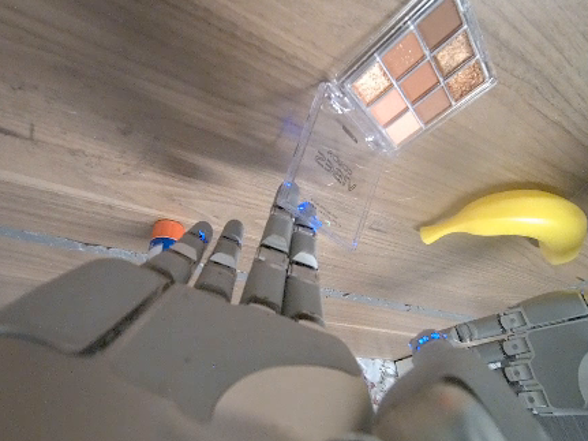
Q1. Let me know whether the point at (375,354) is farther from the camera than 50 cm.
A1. Yep

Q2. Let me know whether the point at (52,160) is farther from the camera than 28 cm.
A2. Nope

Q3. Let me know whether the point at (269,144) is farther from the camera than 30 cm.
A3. Nope

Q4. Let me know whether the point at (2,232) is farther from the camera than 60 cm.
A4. Nope

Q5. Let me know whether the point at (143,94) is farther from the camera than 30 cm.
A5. Nope

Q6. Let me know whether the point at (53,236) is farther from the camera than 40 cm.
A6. Nope

